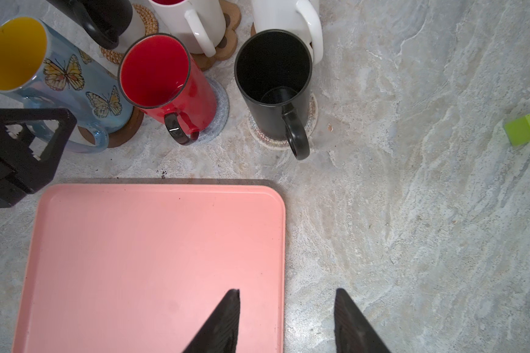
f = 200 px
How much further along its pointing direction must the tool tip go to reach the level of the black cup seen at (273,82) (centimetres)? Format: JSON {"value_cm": 25.9}
